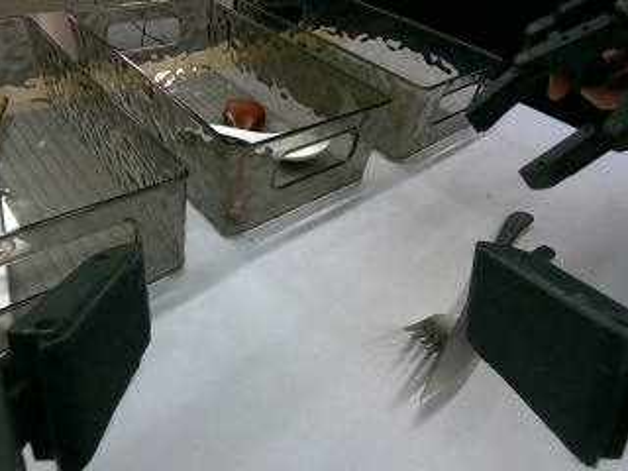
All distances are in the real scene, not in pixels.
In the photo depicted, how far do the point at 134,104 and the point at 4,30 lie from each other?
0.127 metres

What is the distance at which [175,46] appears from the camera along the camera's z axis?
45.5cm

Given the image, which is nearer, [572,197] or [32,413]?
[32,413]

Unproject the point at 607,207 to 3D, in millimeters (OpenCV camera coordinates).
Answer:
(281, -27, 436)

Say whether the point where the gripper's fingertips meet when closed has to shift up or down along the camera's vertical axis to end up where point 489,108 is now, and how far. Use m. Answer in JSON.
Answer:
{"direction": "up", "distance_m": 0.092}

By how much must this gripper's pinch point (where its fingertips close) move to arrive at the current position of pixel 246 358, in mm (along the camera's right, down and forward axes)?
(-37, 62, 123)

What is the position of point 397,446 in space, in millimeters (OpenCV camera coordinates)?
(42, 107, 220)

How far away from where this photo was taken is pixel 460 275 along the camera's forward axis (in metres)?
0.322

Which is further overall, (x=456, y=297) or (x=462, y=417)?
(x=456, y=297)

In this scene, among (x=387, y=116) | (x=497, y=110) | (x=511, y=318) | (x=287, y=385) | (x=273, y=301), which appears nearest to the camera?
(x=511, y=318)

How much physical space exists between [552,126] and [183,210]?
0.492m

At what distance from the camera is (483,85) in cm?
45.7

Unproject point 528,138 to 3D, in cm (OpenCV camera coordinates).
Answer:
(24.5, -11.2, 51.2)

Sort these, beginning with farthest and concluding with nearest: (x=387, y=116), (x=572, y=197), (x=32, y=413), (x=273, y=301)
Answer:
1. (x=572, y=197)
2. (x=387, y=116)
3. (x=273, y=301)
4. (x=32, y=413)

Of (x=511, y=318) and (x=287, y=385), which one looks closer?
(x=511, y=318)

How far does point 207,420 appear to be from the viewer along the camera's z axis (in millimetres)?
207

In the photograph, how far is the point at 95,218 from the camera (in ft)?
0.639

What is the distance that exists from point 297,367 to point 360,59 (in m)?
0.287

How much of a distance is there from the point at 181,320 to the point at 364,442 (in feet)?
0.393

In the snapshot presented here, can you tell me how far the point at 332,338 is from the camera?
0.259 m

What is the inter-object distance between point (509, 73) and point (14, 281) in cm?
33.1

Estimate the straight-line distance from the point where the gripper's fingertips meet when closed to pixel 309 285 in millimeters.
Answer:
173

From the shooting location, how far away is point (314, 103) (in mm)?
394

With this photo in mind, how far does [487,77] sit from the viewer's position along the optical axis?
0.451 metres

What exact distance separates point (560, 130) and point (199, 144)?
0.464m

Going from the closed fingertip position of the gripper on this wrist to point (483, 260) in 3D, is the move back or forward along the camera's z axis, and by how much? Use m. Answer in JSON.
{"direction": "back", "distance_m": 0.022}

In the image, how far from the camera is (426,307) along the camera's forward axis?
0.293 meters
